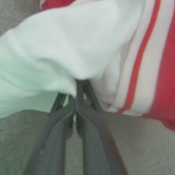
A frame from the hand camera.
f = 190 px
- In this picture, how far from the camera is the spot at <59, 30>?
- 0.081 meters
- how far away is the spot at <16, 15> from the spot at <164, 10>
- 0.102 meters
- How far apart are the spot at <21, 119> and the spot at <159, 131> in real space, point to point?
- 0.130 meters
